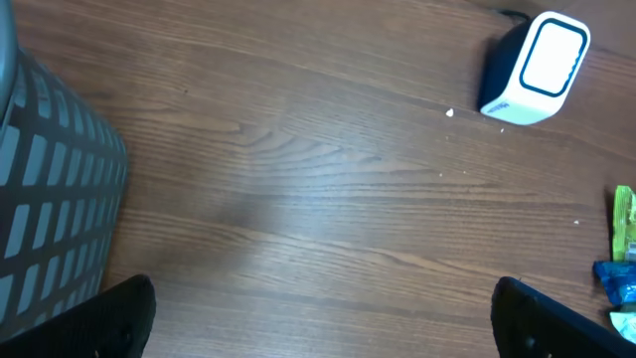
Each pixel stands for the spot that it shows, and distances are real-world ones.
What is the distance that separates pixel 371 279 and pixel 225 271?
18.5 centimetres

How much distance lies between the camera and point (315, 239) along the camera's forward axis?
0.409 metres

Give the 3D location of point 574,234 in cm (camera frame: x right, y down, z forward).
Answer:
(39.4, 8.4, 49.3)

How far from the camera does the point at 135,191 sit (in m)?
0.368

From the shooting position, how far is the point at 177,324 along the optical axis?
14.60 inches

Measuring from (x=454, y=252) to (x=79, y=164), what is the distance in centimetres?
43.6

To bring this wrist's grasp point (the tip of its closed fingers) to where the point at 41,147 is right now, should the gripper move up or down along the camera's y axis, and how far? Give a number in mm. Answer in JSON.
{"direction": "up", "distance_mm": 51}

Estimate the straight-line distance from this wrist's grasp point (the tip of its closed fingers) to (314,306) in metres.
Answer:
0.334

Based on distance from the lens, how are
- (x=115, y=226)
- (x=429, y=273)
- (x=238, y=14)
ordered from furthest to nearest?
(x=429, y=273) > (x=238, y=14) > (x=115, y=226)

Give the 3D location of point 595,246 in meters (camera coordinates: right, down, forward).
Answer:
(0.433, 0.104, 0.501)

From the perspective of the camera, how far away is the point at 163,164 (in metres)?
0.375

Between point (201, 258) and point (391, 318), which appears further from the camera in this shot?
point (391, 318)

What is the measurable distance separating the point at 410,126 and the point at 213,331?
0.361m

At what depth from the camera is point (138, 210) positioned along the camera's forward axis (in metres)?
0.367

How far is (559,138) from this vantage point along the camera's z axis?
49.5 cm

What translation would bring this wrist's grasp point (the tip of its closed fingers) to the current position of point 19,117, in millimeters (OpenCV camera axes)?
(-140, -63, 54)

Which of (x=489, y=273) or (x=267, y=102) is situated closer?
(x=267, y=102)

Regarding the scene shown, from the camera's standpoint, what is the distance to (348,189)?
420 mm

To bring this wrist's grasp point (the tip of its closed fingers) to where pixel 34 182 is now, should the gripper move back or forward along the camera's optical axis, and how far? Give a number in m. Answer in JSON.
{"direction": "forward", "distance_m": 0.076}

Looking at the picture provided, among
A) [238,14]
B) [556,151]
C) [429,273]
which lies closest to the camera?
[238,14]

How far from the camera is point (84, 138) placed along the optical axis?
0.732 ft

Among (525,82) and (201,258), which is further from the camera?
(525,82)

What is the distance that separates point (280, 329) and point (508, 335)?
0.357 meters

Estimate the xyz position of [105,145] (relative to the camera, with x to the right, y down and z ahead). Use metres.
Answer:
(-0.177, -0.028, 0.264)

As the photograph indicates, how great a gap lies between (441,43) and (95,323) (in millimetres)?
502

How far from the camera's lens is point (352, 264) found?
41.8 centimetres

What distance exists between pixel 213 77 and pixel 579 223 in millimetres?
577
